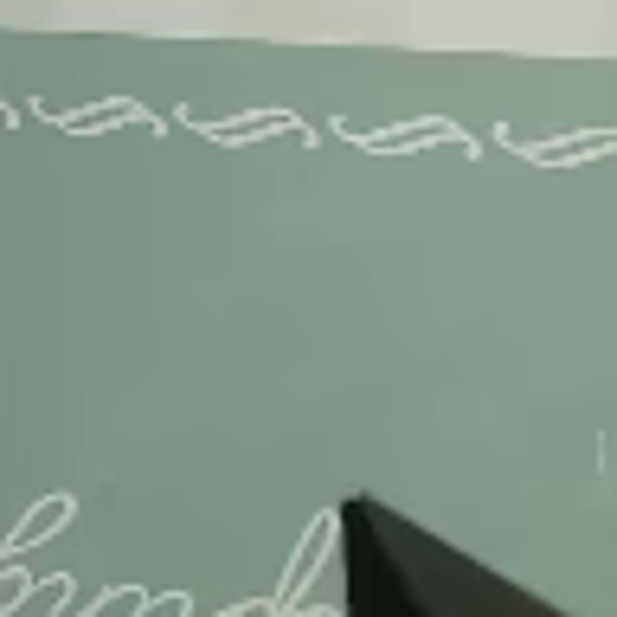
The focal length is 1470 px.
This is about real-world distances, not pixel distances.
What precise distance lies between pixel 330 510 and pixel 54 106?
4.53 inches

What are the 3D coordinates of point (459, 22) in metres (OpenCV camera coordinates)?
(0.032, -0.062, 0.324)

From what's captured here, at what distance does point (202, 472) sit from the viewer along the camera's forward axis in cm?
35.4

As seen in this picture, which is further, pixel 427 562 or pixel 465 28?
pixel 465 28

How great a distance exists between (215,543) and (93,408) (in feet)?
0.143

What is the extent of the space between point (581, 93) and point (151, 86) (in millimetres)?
95

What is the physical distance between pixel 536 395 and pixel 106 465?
103 mm

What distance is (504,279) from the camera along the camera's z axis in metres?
0.334

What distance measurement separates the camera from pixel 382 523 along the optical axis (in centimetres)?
18.8

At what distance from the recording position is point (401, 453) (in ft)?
1.133

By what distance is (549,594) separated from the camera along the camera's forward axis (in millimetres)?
346

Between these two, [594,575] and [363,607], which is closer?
[363,607]

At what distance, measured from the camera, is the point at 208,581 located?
35.9 centimetres

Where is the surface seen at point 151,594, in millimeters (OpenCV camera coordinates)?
(-39, 70, 362)

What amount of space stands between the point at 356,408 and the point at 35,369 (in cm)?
7.8

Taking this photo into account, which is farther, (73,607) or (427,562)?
(73,607)

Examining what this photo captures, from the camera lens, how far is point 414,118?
1.080 ft

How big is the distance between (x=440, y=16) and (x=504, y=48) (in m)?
0.015

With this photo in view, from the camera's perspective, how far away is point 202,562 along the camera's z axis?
358 mm

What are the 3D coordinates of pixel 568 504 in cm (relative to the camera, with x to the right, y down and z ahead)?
(5.8, 4.4, 34.2)

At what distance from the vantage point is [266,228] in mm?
339
